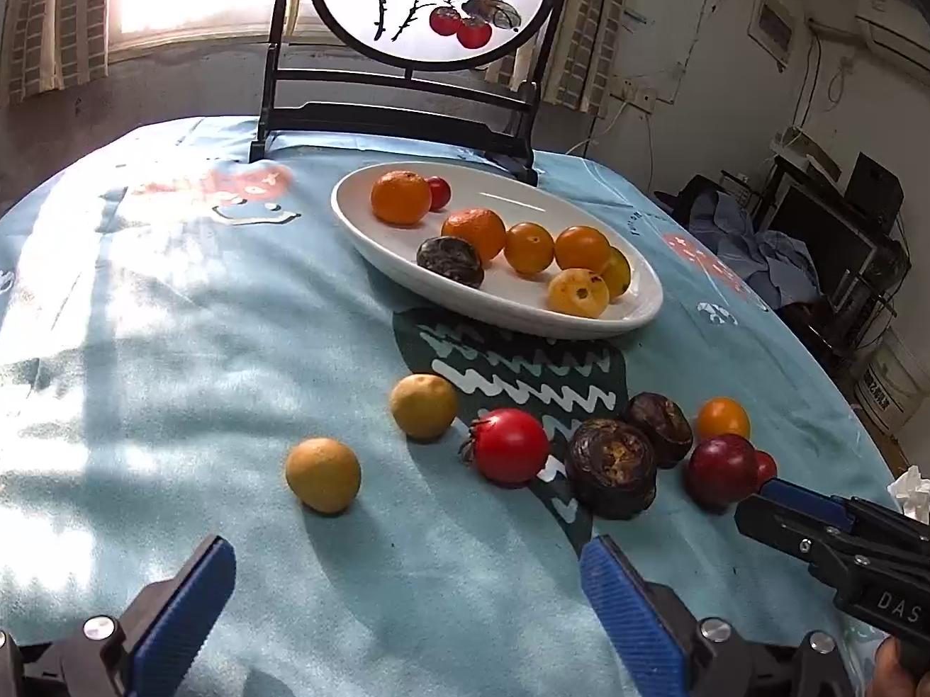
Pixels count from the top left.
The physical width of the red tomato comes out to 1.3 inches.
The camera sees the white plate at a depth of 8.9 inches.
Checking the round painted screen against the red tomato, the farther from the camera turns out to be the round painted screen.
